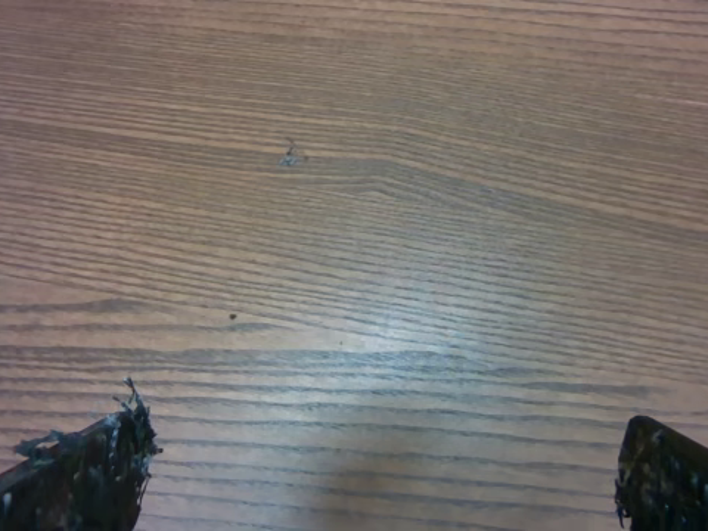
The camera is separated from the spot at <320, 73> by 293 mm.
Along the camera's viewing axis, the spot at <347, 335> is 243 mm out.
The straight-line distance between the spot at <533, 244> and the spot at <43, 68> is 312 mm.
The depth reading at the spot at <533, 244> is 251 mm.
